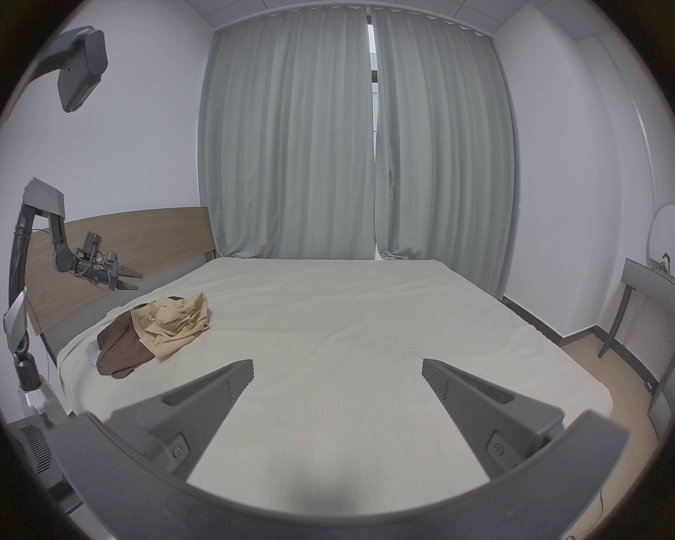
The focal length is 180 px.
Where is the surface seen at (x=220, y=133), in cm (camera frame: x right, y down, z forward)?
(-97.9, -115.2, 114.6)

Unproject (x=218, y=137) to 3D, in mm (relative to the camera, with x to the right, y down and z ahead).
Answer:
(-1010, -1131, 1164)

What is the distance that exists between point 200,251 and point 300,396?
148.6 cm

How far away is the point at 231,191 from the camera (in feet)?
4.399

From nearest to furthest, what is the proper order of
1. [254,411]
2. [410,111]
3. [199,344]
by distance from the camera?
[254,411], [199,344], [410,111]

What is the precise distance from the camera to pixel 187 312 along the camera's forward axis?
0.486 m

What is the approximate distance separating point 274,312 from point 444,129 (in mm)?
1710

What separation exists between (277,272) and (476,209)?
5.298 feet

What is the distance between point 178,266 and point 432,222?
199.9 centimetres

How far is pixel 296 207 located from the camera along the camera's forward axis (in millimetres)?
1384

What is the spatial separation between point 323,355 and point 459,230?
1.486 metres

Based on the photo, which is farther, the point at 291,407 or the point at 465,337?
the point at 465,337

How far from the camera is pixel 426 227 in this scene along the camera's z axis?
1.349 meters

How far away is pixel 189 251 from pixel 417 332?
1.585 metres

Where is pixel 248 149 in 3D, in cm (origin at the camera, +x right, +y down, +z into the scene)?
(-71.7, -97.9, 121.7)

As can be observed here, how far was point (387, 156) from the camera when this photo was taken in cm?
118.4

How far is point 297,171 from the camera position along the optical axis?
1.280 meters

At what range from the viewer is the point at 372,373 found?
0.400 m

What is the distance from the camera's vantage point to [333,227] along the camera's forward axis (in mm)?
1412

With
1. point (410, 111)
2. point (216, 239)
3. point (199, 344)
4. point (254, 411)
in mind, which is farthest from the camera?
point (216, 239)

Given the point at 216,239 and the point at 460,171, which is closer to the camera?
the point at 460,171

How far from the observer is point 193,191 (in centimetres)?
125.4

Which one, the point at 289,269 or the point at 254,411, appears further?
the point at 289,269
